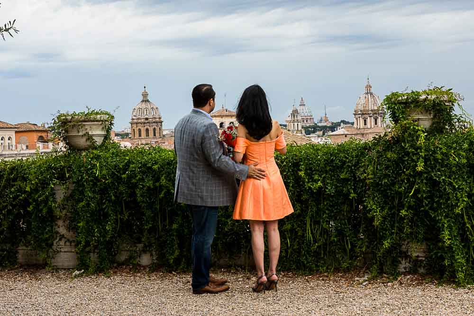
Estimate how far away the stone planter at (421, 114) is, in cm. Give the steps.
Edge pixels: (398, 99), (449, 99)
Physical size: about 41.3 cm
Size in the image = 449 - 398 = 51 px
Focal length: about 590 px
Distance = focal length * physical size / size in the image = 590 * 41.3 / 51 = 477.8 cm
